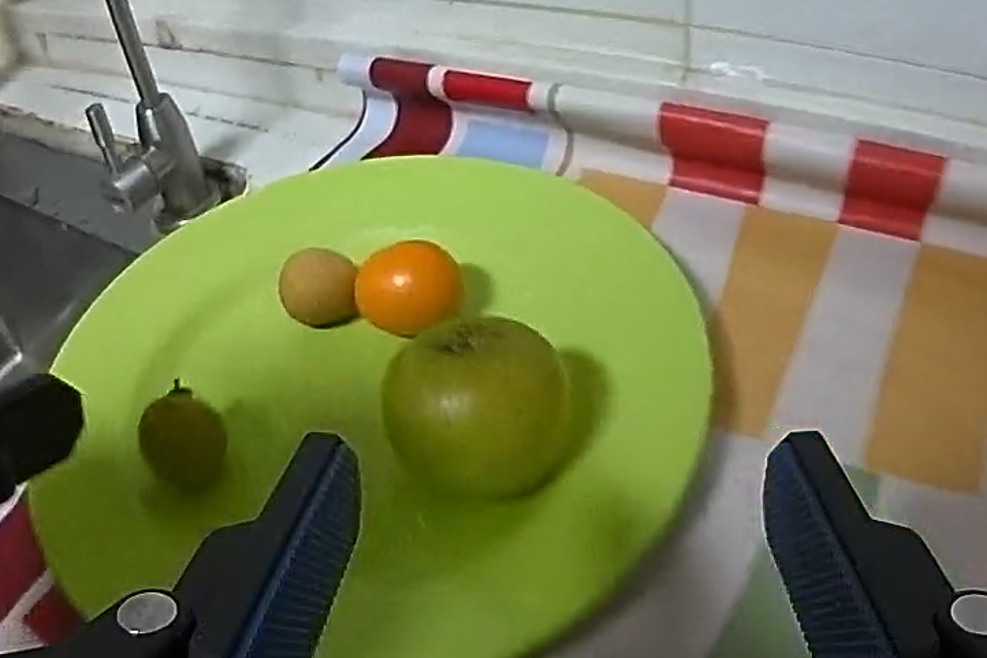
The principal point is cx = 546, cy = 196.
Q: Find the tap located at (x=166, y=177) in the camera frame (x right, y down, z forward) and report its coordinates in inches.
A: (-7.3, -0.8, 14.3)
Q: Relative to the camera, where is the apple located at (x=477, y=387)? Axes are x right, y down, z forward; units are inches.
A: (-0.8, 1.6, 8.2)
